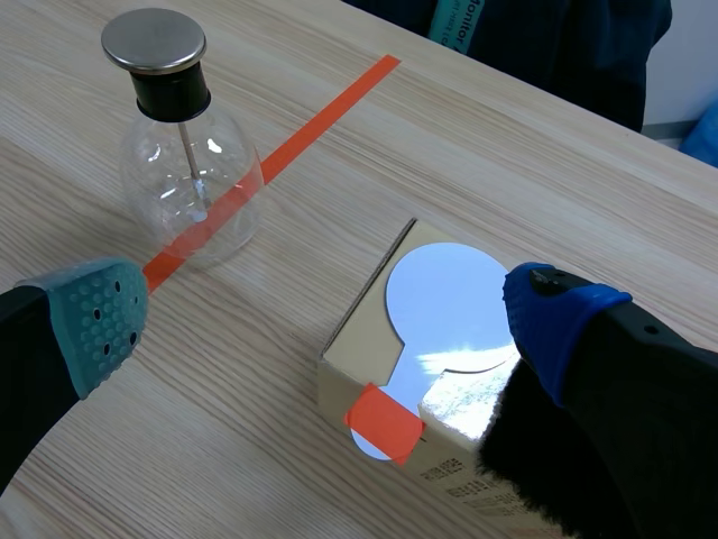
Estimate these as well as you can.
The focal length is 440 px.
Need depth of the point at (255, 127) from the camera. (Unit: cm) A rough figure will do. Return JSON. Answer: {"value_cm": 42}
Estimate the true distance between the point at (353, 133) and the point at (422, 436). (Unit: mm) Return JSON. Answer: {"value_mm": 311}
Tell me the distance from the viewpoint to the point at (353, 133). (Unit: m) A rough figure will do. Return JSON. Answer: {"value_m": 0.43}
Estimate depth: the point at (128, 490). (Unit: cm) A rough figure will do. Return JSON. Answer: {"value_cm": 25}
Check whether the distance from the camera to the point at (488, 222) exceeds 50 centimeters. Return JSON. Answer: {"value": false}
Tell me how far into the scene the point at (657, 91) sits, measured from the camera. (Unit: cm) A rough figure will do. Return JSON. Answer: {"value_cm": 145}
